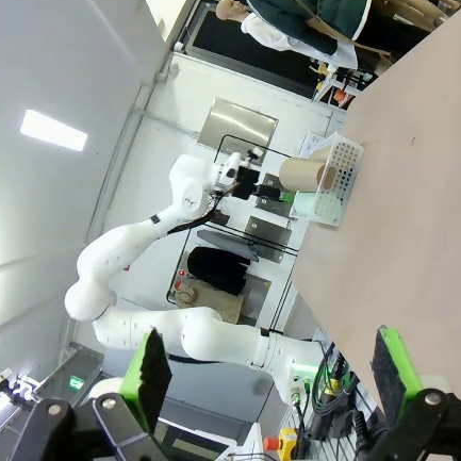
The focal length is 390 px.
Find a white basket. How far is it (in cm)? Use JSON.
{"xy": [345, 152], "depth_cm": 80.0}
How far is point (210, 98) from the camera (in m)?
4.296
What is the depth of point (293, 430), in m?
0.906
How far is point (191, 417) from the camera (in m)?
4.280
